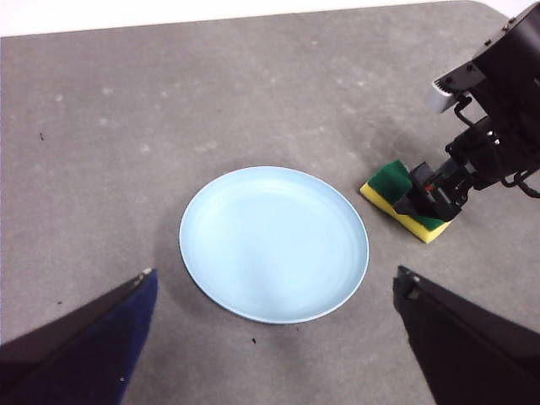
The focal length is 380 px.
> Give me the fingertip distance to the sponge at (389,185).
0.358 m
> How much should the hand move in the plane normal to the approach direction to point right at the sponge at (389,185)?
0.136 m right, 0.069 m down
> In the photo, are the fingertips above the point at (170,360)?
yes
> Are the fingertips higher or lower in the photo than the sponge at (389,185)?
lower
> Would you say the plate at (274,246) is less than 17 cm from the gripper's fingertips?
no
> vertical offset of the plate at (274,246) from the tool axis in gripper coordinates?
0.122 m down
